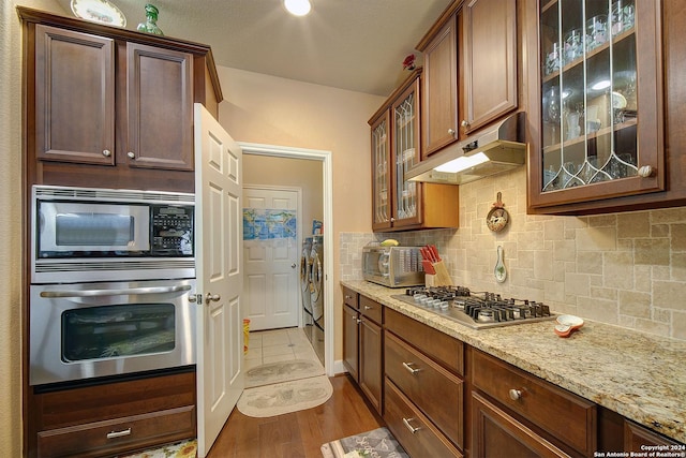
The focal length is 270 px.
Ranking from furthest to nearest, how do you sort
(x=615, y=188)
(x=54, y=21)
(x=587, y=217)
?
(x=54, y=21) > (x=587, y=217) > (x=615, y=188)

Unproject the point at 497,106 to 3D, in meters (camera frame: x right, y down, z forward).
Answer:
(0.70, -0.56, 1.21)

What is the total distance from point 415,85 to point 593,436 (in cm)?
191

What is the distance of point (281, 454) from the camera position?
5.07 ft

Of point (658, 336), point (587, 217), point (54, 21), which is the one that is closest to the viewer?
point (658, 336)

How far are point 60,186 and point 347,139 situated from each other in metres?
2.07

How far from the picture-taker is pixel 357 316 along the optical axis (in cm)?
211

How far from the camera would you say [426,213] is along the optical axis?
6.03 feet

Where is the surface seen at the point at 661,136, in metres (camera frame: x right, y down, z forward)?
(0.84, -0.24, 0.70)

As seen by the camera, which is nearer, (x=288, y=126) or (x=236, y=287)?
(x=236, y=287)

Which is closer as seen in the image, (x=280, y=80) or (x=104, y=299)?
(x=104, y=299)

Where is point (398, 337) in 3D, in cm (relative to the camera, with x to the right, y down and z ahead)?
(31, 62, 152)

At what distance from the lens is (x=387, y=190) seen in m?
2.29

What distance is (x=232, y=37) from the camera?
192cm

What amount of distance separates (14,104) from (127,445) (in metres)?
1.88

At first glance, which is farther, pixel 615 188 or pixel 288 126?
pixel 288 126

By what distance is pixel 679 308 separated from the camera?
0.92 meters

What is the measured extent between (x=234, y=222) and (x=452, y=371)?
1673 millimetres

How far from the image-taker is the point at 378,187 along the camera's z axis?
250 cm

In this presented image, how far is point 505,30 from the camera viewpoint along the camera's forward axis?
1.18 metres

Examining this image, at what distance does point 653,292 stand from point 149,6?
2837mm

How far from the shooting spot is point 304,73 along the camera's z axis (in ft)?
7.73

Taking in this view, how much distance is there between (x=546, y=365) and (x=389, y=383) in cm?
107
